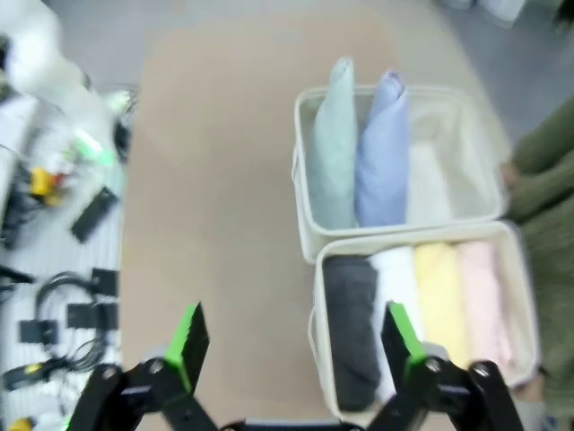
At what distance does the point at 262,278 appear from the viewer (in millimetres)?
506

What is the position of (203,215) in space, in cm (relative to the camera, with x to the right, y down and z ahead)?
(-14.6, -1.3, 54.5)

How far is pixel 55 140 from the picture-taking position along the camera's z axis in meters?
0.756

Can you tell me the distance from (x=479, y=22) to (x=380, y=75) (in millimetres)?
2390

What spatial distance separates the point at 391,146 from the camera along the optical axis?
1.406 feet

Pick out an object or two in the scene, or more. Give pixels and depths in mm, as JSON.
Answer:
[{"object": "dark grey roll", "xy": [350, 328], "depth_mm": 383}]

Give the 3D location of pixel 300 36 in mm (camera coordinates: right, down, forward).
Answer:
(28, -443, 688)

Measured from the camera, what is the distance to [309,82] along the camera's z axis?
0.635 metres

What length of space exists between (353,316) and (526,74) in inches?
101.61

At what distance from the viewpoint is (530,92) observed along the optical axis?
5.777 ft

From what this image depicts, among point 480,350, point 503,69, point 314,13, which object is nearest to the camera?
point 480,350

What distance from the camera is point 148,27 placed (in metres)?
2.032

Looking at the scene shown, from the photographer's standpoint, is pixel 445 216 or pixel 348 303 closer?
pixel 348 303

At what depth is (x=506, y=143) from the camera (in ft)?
5.248

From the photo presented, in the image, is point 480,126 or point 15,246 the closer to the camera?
point 15,246

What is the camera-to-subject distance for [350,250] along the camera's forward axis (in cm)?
40.9

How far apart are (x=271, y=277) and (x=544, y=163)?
1.824ft

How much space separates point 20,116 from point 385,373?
1205mm
